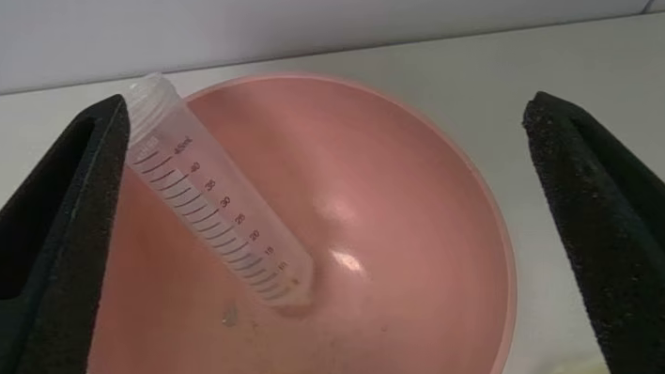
Which one's nearer, the pink bowl seen at (413, 252) or the spot at (459, 340)? -> spot at (459, 340)
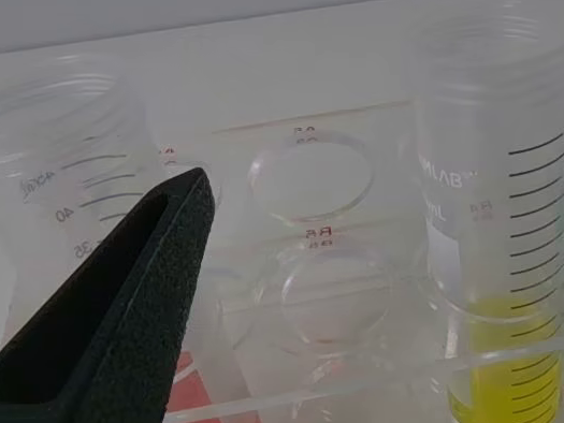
Which one's nearer, the spot at (415, 381) or the spot at (409, 176)? -> spot at (415, 381)
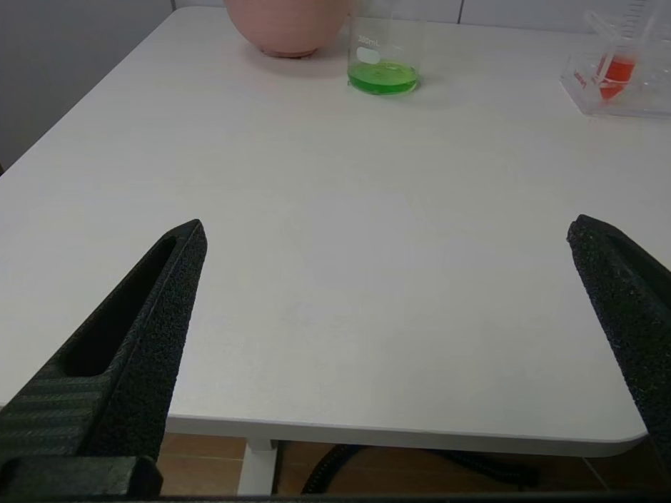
Which one's nearer, the spot at (534, 134) or the spot at (337, 381)? -> spot at (337, 381)
